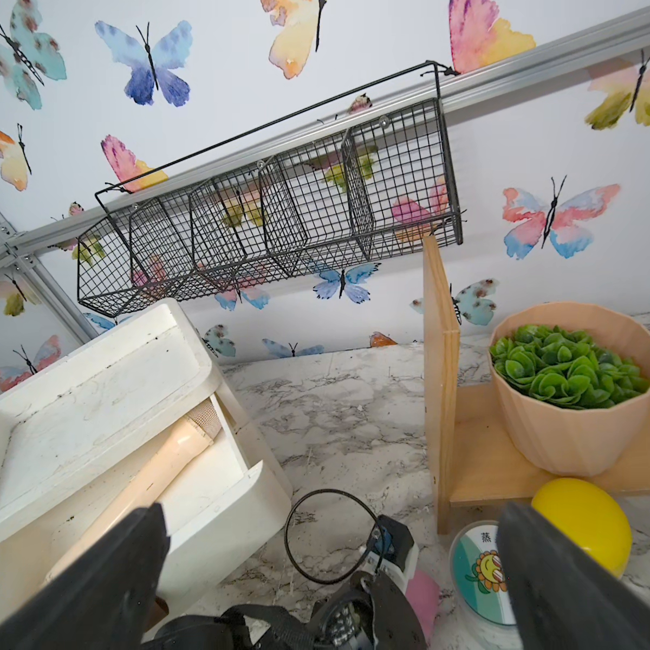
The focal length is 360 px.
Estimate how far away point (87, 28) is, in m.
0.504
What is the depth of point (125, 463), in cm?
40.1
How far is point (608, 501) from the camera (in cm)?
31.3
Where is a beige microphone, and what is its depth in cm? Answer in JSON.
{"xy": [194, 431], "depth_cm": 41.5}
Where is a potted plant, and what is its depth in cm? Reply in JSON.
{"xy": [576, 362], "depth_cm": 31.4}
